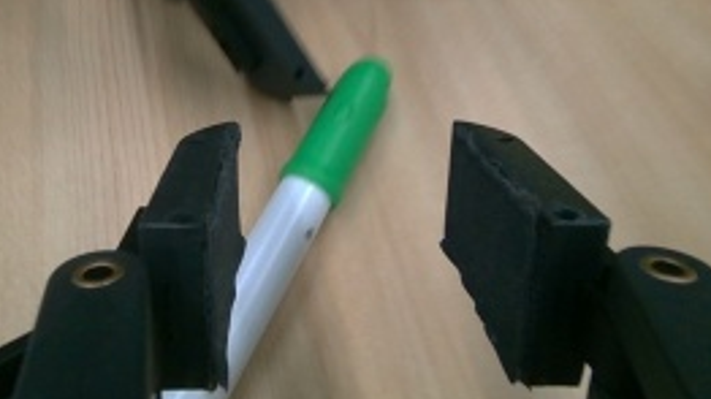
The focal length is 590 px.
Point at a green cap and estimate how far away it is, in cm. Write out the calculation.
Pixel: (337, 137)
Edge pixels: (320, 110), (367, 137)
Size in the image = sqrt((367 - 320)**2 + (137 - 110)**2) = 54 px
Real size ~ 1.5 cm
Distance from the camera = focal length * real size / size in the image = 590 * 1.5 / 54 = 16.4 cm
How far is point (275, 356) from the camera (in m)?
0.140
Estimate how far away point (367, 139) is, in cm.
16.5
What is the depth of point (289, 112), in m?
0.178
